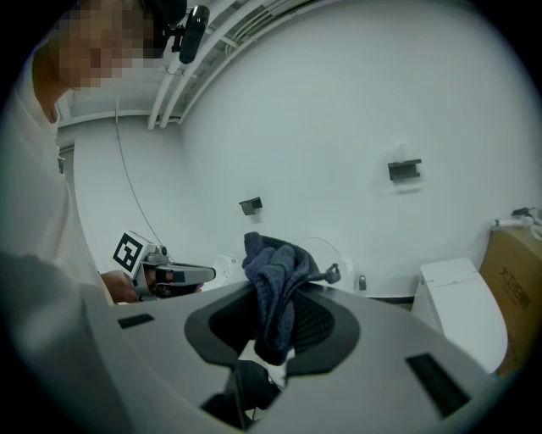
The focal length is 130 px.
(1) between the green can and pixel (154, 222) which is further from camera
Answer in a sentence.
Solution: I don't see the green can anywhere in the frame.
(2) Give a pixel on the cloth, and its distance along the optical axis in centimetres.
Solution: (275, 284), 8.2 cm
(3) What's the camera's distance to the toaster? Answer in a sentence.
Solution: I can't tell, because I don't see any toaster.
